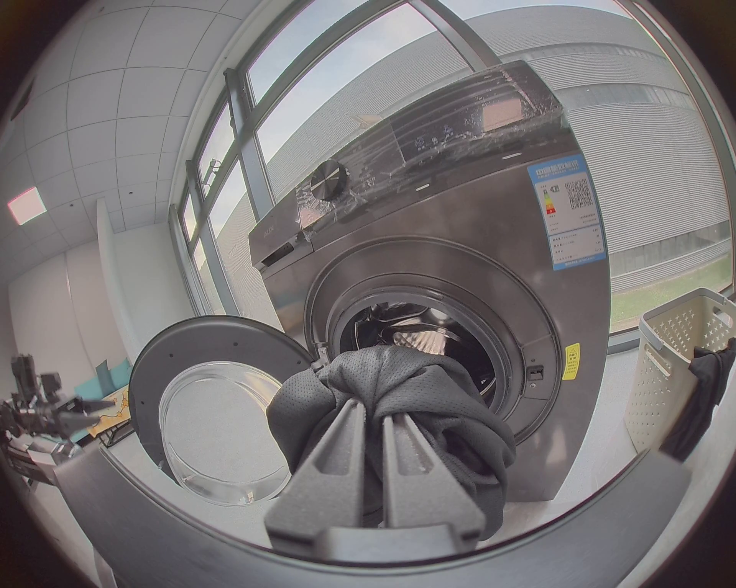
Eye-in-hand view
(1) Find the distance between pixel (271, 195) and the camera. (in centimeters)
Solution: About 129.8 cm.
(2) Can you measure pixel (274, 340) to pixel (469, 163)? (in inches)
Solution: The distance is about 16.3 in.
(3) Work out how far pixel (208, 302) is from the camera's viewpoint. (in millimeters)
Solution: 2809 mm, roughly.
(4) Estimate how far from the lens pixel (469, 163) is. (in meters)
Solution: Pixel (469, 163) sits about 0.169 m away.
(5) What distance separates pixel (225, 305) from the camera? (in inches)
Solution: It's roughly 85.9 in from the lens.
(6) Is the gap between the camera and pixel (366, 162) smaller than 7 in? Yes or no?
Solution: No.
